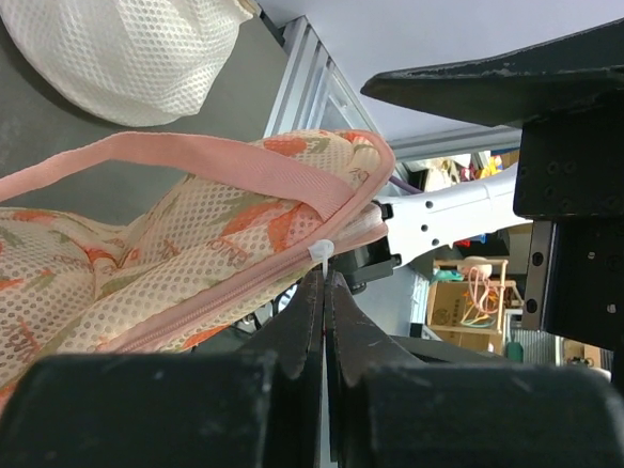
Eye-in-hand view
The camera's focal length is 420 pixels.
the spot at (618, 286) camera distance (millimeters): 146
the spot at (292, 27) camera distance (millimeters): 559
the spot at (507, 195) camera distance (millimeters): 393
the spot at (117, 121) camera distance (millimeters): 317
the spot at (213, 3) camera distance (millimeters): 279
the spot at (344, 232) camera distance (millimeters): 174
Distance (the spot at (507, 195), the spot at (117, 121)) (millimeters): 347
